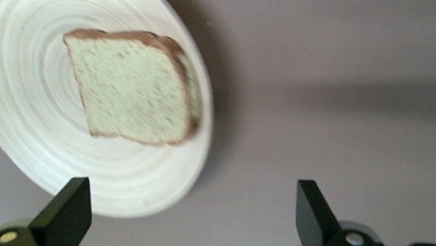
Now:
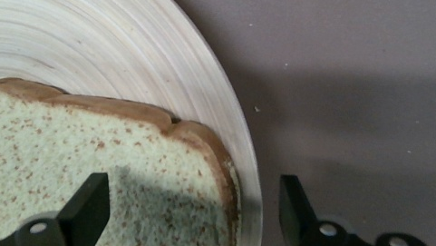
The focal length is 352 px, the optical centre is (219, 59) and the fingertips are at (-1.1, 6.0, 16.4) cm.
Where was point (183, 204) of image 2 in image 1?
[162, 78]
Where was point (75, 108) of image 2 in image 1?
[106, 39]
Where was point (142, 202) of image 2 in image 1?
[146, 81]
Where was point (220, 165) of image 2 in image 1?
[173, 56]
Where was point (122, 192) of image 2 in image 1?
[136, 78]
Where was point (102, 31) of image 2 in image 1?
out of view
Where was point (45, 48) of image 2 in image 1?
[89, 10]
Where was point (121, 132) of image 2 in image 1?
[128, 48]
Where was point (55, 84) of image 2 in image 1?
[99, 29]
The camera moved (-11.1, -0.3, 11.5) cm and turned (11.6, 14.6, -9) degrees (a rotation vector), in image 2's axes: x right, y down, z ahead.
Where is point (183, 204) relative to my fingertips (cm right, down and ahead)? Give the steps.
In image 1: (162, 78)
Lens distortion: small
Corrected for the turn = (162, 78) rotated by (-11.6, -14.6, 9) degrees = (52, 138)
Shift in x = 52 - 183 = -131 px
Pixels from centre = 52 - 219 = -167 px
Depth = (focal length * move right - pixels from centre * move ahead) / shift = (352 * (-11.1) - (-167) * 11.5) / (-131) = (-3907.2 - (-1920.5)) / (-131) = -1986.7 / (-131) = 15.2 cm
Right of the camera = (x - centre x) * depth / focal length = (183 - 219) * 15.2 / 352 = -1.6 cm
Down from the camera = (y - centre y) * depth / focal length = (204 - 59) * 15.2 / 352 = 6.3 cm
Offset = (right, down, depth) - fingertips = (-1.6, 6.3, 15.2) - (-1.1, 6.0, 16.4) = (-0.5, 0.3, -1.2) cm
Between the fingers? yes
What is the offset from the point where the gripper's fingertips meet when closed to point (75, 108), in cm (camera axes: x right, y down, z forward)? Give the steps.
In image 1: (106, 39)
Lens distortion: small
Corrected for the turn = (106, 39) rotated by (-11.6, -14.6, 9) degrees = (-6, 85)
Shift in x = -6 - 75 = -81 px
Pixels from centre = -6 - 219 = -225 px
Depth = (focal length * move right - pixels from centre * move ahead) / shift = (352 * (-11.1) - (-225) * 11.5) / (-81) = (-3907.2 - (-2587.5)) / (-81) = -1319.7 / (-81) = 16.3 cm
Right of the camera = (x - centre x) * depth / focal length = (75 - 219) * 16.3 / 352 = -6.7 cm
Down from the camera = (y - centre y) * depth / focal length = (108 - 59) * 16.3 / 352 = 2.3 cm
Offset = (right, down, depth) - fingertips = (-6.7, 2.3, 16.3) - (-1.1, 6.0, 16.4) = (-5.6, -3.7, -0.1) cm
Between the fingers? no
